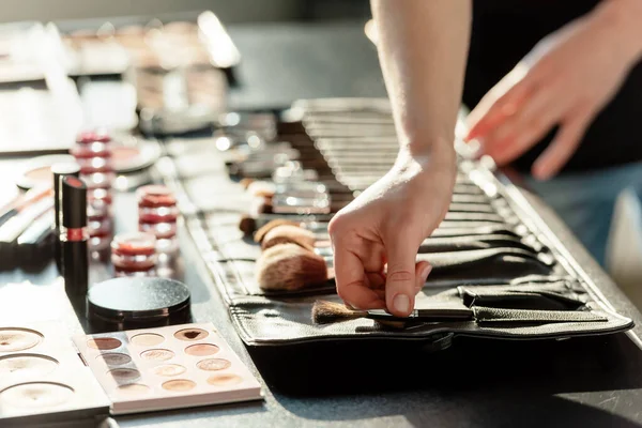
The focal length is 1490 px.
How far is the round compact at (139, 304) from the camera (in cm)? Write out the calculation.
Edge pixels: (87, 307), (190, 296)
Actual size across the line of sight: about 7.7 cm
Apparent size = sqrt((190 - 87)^2 + (307 - 296)^2) = 104 px
Distance = focal length * actual size / apparent size = 1490 * 7.7 / 104 = 110.3 cm
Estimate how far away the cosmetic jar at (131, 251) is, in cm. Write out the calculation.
Edge pixels: (110, 253), (158, 254)
Actual size across the line of sight: about 3.8 cm
Apparent size = sqrt((158 - 110)^2 + (254 - 253)^2) = 48 px
Distance = focal length * actual size / apparent size = 1490 * 3.8 / 48 = 118.0 cm
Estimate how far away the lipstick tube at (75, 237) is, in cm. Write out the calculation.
Edge pixels: (76, 177), (76, 312)
Actual size across the line of sight: about 10.6 cm
Apparent size = 312 - 177 = 135 px
Distance = focal length * actual size / apparent size = 1490 * 10.6 / 135 = 117.0 cm
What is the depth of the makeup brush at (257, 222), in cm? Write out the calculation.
Edge pixels: (237, 223), (327, 223)
Actual size across the line of sight: about 7.6 cm
Apparent size = 327 - 237 = 90 px
Distance = focal length * actual size / apparent size = 1490 * 7.6 / 90 = 125.8 cm
